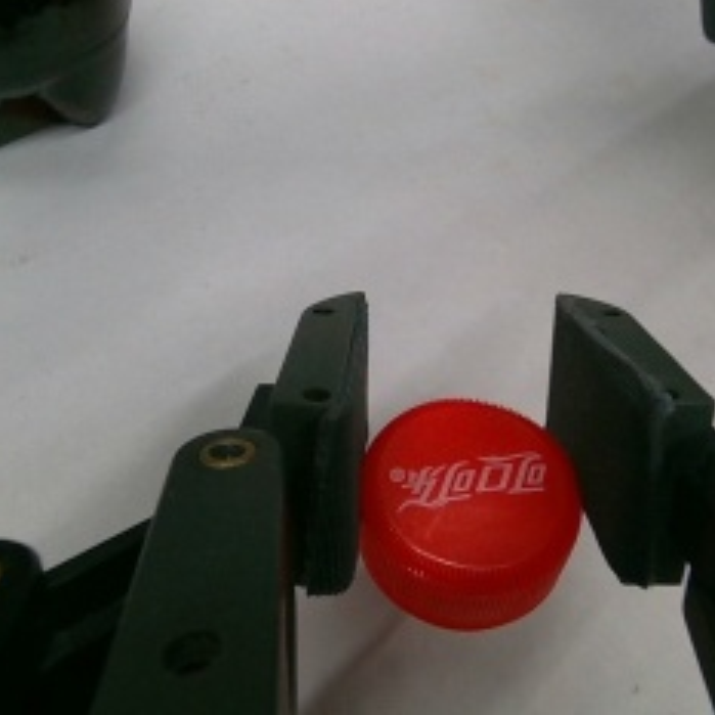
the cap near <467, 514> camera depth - 8 cm
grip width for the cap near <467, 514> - 3 cm
